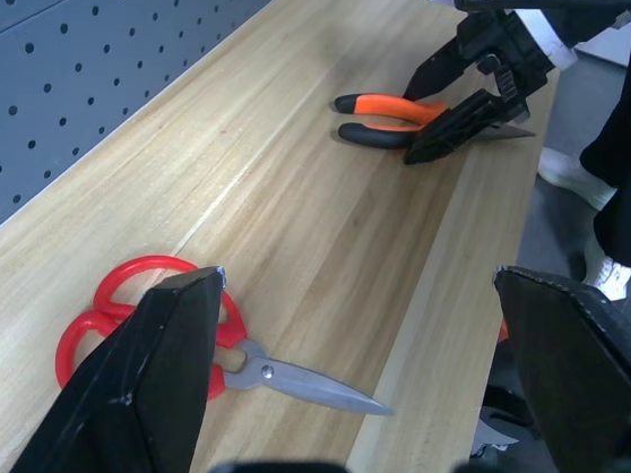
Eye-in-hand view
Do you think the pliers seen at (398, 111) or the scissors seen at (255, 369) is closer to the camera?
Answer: scissors
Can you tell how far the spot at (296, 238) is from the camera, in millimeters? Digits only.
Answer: 284
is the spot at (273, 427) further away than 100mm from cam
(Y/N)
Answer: Y.
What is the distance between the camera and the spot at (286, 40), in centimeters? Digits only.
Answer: 40.3
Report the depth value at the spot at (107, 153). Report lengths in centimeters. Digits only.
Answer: 30.4
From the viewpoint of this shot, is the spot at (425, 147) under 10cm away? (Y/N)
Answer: N.
